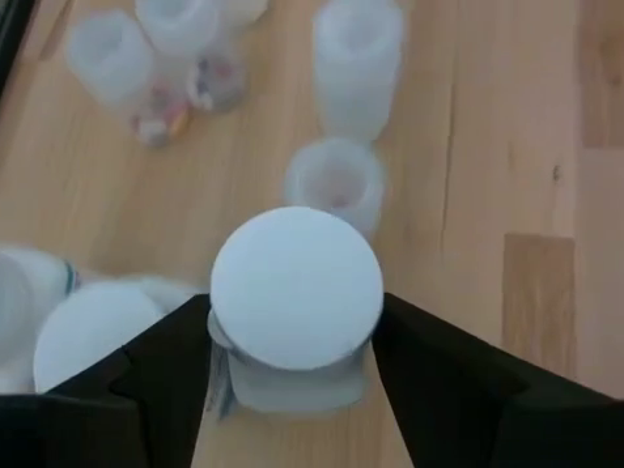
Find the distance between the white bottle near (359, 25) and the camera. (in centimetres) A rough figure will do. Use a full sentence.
The distance between the lens and the white bottle near (359, 25) is 15 cm.
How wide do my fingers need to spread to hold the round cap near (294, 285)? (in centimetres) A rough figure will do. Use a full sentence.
In reality, the round cap near (294, 285) is 4 cm wide.
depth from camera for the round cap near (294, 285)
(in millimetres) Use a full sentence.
The depth of the round cap near (294, 285) is 100 mm.
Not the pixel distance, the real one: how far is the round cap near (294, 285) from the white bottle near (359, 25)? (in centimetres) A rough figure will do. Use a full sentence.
The segment joining the round cap near (294, 285) and the white bottle near (359, 25) has a length of 11 cm.
